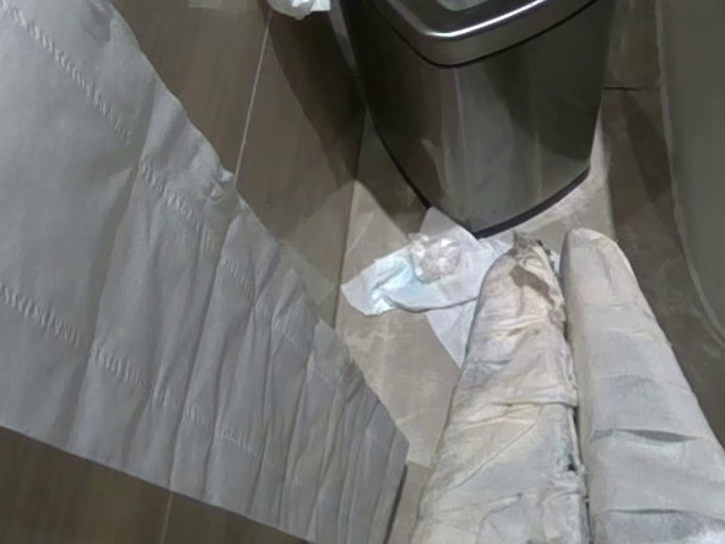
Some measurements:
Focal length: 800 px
Say whether the spot at pixel (598,189) is located less than 1000 mm from the camera that shot this. Write 1 for yes and 0 for no. 1
The spot at pixel (519,156) further away than the spot at pixel (414,200)? Write 1 for yes and 0 for no. 0
Could you estimate how far the spot at pixel (477,82) is from the camera, in mm? Leave out the unit. 628
